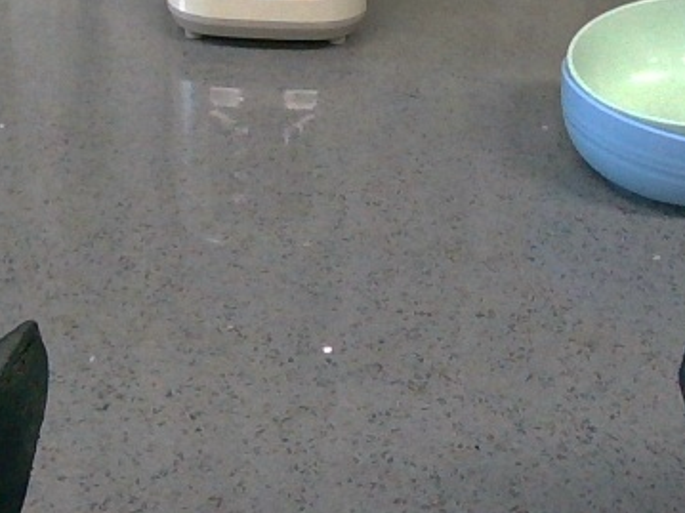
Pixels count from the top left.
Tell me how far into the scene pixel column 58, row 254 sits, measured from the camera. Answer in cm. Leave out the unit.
35.1
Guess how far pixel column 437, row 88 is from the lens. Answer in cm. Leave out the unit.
52.9
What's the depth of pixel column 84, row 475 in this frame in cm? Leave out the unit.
25.5
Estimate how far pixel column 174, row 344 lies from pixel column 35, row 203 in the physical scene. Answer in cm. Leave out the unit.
13.3
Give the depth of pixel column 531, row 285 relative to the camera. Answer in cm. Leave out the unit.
36.1
